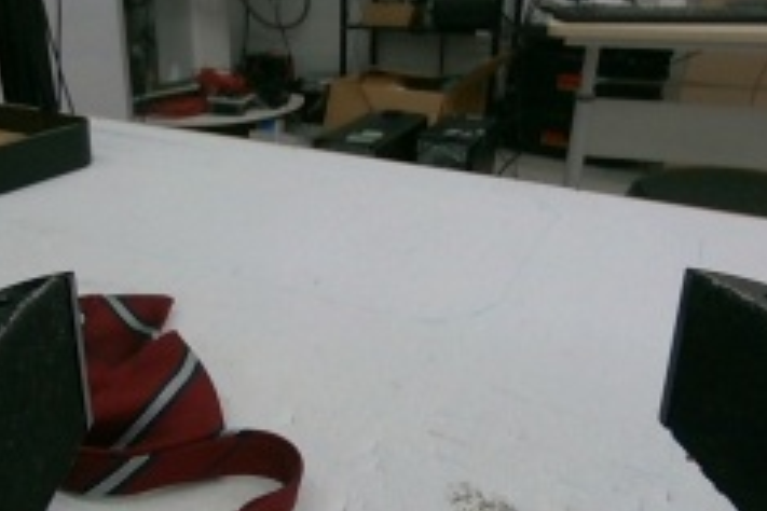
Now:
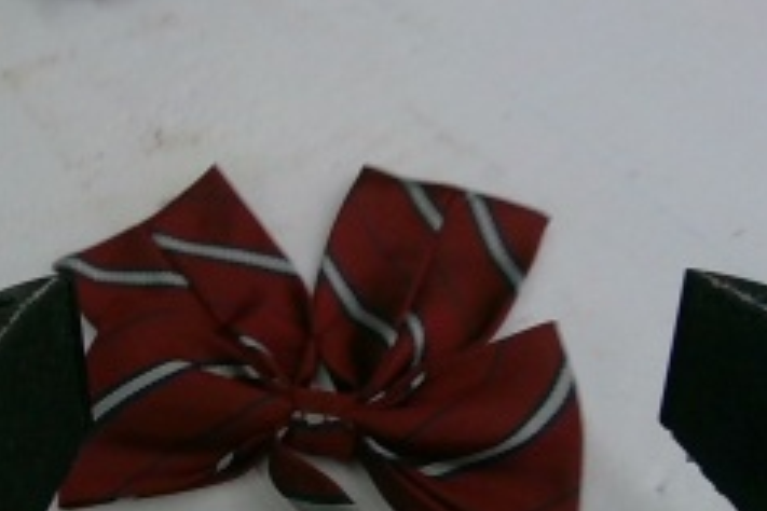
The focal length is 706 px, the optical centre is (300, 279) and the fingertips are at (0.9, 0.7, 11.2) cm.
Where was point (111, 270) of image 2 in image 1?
out of view
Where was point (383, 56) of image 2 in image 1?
[29, 252]
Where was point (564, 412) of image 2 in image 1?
[195, 378]
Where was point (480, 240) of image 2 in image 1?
[118, 320]
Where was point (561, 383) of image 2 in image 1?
[188, 363]
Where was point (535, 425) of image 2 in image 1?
[172, 389]
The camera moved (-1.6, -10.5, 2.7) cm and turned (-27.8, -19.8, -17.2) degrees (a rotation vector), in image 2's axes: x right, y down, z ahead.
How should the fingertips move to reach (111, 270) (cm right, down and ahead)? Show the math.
Same point in image 1: out of view, so can't triangulate
Estimated depth ≈ 21.0 cm
Right of the camera = (x − centre x) × depth ÷ focal length = (111 − 300) × 21.0 ÷ 706 = -5.6 cm
Down from the camera = (y − centre y) × depth ÷ focal length = (270 − 279) × 21.0 ÷ 706 = -0.3 cm
Offset = (right, down, depth) − fingertips = (-5.6, -0.3, 21.0) − (0.9, 0.7, 11.2) = (-6.5, -1.0, 9.8) cm
Would the fingertips close on that exact spot? no
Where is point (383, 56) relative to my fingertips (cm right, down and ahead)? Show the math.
Same point in image 1: (29, 252)
Lens distortion: small
With the camera's turn undone = (29, 252) rotated by (27.8, 19.8, 17.2) degrees = (341, -165)
Shift in y = -165 − 56 = -221 px
Pixels from centre = -165 − 279 = -444 px
Depth = (focal length × move down − pixels from centre × move ahead) ÷ shift = (706 × (-10.5) − (-444) × 2.7) ÷ (-221) = (-7413 − (-1198.8)) ÷ (-221) = -6214.2 ÷ (-221) = 28.1 cm
Right of the camera = (x − centre x) × depth ÷ focal length = (383 − 300) × 28.1 ÷ 706 = 3.3 cm
Down from the camera = (y − centre y) × depth ÷ focal length = (56 − 279) × 28.1 ÷ 706 = -8.9 cm
Offset = (right, down, depth) − fingertips = (3.3, -8.9, 28.1) − (0.9, 0.7, 11.2) = (2.4, -9.6, 16.9) cm
Would the fingertips close on that exact spot? no
